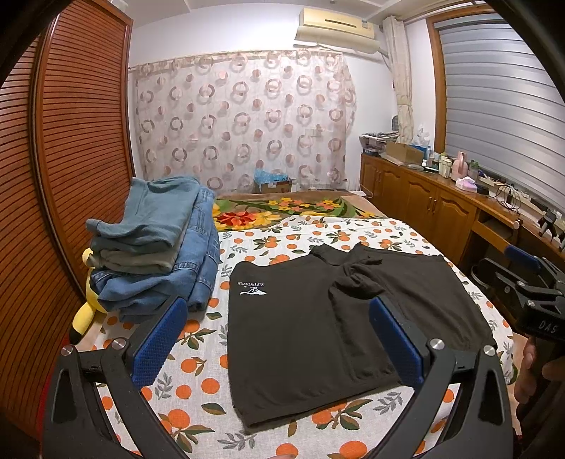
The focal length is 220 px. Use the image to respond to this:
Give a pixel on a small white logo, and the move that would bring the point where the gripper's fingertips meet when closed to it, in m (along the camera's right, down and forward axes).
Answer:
(253, 289), offset (-0.037, 0.046, 0.192)

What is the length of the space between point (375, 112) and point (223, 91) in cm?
155.0

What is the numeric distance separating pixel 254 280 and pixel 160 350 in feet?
0.888

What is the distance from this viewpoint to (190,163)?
1.896m

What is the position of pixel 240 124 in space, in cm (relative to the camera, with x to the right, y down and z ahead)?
(-34.5, -103.8, 181.0)

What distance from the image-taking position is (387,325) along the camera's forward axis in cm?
8.2

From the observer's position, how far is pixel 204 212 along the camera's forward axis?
1.193ft

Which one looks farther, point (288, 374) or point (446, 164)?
point (446, 164)

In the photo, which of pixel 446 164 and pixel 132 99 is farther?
pixel 132 99

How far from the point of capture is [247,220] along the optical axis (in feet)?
3.764

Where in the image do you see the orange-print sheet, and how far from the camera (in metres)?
[198, 388], 0.181 metres

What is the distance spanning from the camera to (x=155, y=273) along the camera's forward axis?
0.241 m

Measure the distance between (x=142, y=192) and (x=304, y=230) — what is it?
0.349 m

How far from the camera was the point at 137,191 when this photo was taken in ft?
1.094

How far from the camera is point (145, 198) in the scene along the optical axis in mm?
338

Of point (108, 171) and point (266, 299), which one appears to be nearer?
point (266, 299)

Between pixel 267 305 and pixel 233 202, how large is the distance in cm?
115.3

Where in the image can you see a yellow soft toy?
(84, 311)

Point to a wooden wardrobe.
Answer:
(71, 159)

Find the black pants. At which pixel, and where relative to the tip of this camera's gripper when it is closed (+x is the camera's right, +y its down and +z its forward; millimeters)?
(300, 335), offset (29, 87, 119)

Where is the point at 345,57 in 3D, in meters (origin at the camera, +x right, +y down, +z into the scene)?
(0.690, -1.805, 1.568)

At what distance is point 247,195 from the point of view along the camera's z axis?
4.823 ft
